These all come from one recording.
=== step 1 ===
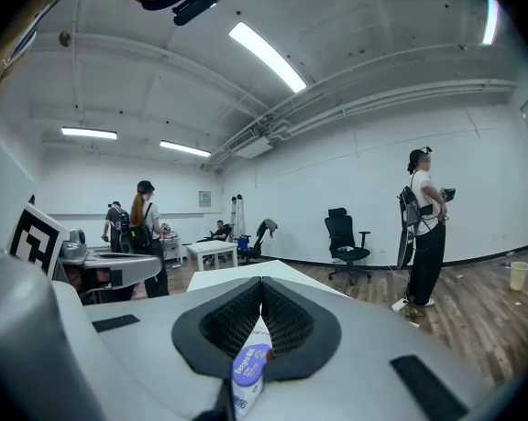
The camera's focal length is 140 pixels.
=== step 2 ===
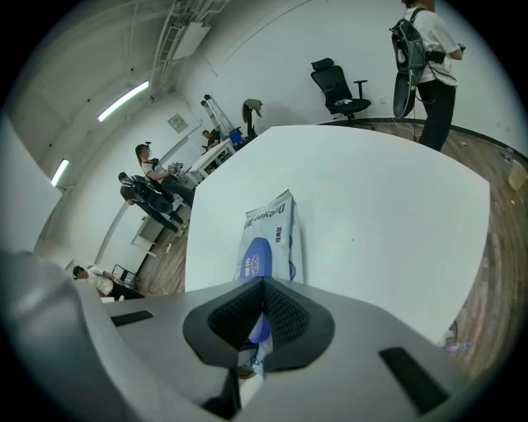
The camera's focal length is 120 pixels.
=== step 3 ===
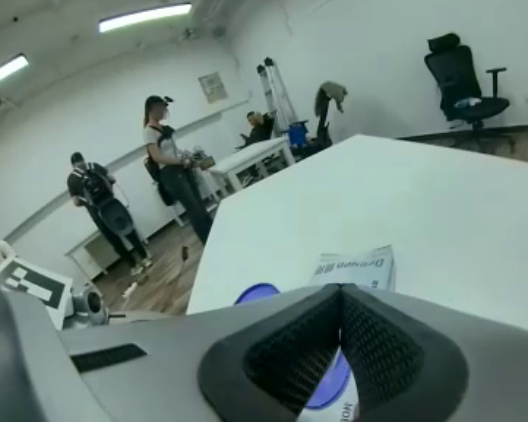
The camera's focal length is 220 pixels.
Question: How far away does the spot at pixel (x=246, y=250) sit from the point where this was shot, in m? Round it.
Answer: 0.5

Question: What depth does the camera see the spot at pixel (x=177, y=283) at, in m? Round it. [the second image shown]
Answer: 1.5

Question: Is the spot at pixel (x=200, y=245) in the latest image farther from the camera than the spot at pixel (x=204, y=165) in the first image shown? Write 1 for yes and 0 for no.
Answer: 0

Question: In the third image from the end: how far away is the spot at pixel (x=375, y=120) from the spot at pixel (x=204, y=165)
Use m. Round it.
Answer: 4.6

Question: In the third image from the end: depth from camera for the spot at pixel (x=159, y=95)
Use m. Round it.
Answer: 1.7

